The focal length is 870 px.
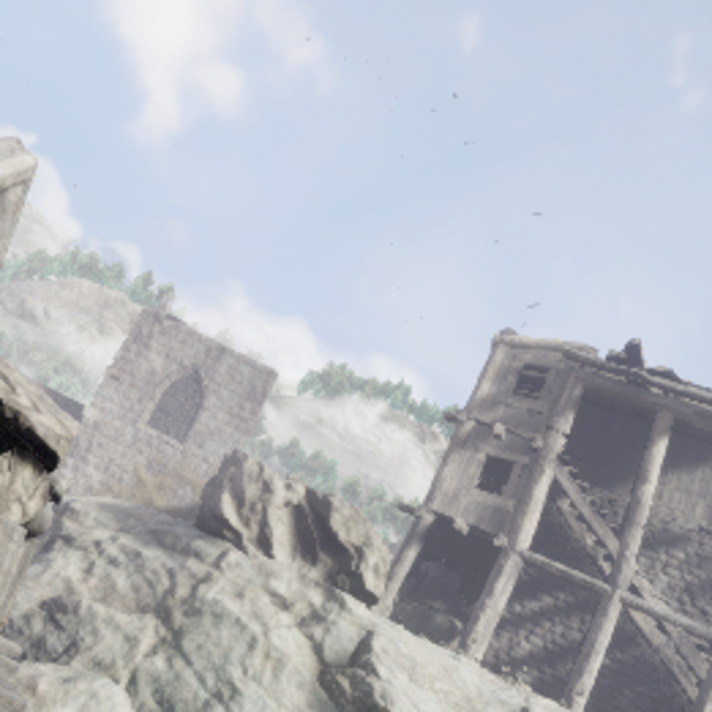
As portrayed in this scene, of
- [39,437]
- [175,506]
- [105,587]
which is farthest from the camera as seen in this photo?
[175,506]

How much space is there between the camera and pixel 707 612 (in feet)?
76.7

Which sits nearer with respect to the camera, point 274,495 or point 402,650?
point 402,650

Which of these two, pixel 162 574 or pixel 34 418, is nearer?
pixel 34 418

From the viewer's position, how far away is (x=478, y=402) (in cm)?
2434

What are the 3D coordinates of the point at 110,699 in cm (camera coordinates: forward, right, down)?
(1415, -409, 562)

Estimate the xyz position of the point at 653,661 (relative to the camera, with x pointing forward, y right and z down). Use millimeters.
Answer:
(22964, 6903, 7318)

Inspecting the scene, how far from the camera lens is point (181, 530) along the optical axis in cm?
1913

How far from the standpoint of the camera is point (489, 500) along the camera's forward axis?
23049 millimetres

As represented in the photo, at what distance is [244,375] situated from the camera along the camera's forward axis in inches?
1341

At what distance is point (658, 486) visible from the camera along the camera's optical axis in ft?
81.6

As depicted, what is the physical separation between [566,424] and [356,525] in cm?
737

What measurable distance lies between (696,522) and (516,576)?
17.7ft

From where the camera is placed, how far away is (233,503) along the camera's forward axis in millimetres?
19126

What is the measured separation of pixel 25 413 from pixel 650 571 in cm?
2038

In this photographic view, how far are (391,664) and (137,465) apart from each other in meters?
18.3

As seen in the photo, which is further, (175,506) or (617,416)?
(175,506)

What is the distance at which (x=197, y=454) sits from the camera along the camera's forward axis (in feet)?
108

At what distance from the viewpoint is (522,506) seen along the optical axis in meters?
22.7

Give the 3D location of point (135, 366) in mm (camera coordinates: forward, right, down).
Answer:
(33012, -8706, 442)

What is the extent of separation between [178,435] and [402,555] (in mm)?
18173

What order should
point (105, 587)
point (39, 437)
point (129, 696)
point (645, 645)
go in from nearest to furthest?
point (39, 437) < point (129, 696) < point (105, 587) < point (645, 645)

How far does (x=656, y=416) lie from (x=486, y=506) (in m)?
4.81
